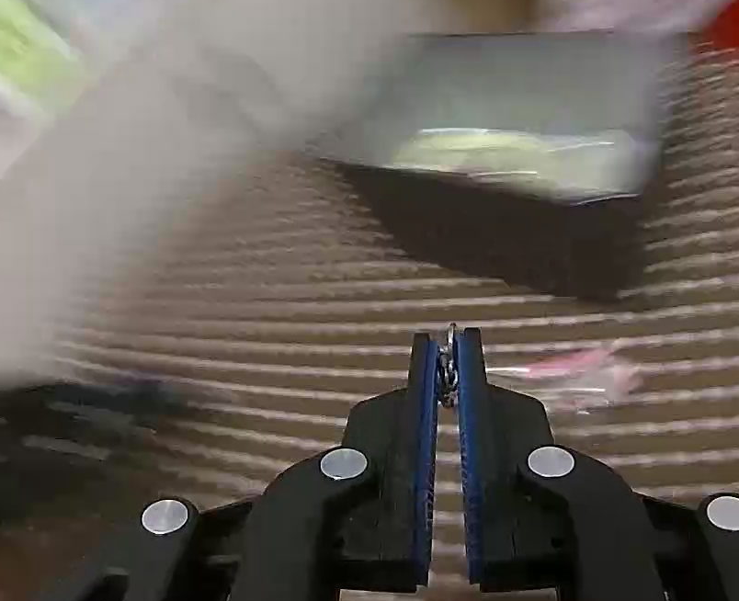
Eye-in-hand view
Q1. What's the distance from my viewpoint to point column 695, row 469?
A1. About 165 millimeters

Q2. What's the depth of point column 103, row 447 in this frame?
A2. About 214 millimeters

Q3. in the picture how much farther away point column 558, row 157 is than point column 494, row 526
A3. About 199 millimeters

Q4. the depth at point column 326, row 352?
A4. About 282 millimeters

Q5. depth of point column 456, row 313
A5. About 257 millimeters

Q6. What's the distance from my viewpoint to point column 560, row 163?
A6. About 268 millimeters

